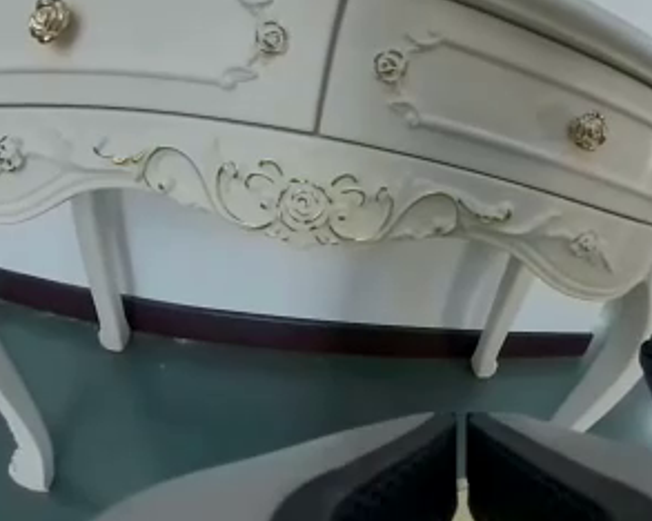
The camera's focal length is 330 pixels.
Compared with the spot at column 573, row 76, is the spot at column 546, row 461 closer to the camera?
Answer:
yes
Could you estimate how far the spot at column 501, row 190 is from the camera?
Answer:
24.4cm
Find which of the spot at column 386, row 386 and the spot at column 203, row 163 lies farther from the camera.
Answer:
the spot at column 386, row 386
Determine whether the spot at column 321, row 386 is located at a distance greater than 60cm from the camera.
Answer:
yes
